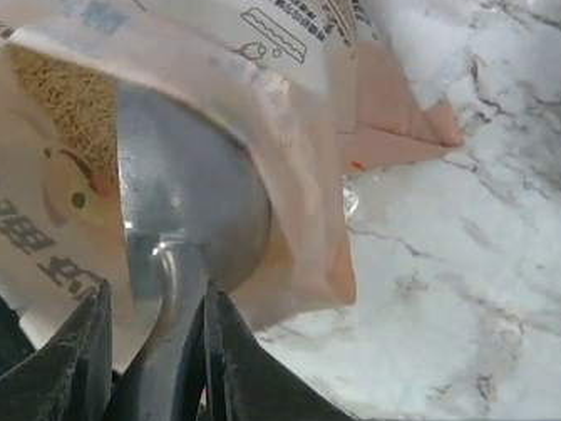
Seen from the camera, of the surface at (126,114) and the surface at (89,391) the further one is the surface at (126,114).
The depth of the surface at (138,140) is 16.0cm.
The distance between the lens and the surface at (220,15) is 19.6cm.
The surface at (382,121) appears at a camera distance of 31.1cm.
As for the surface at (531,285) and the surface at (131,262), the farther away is the surface at (531,285).
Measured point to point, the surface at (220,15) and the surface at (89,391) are 12.9cm apart.
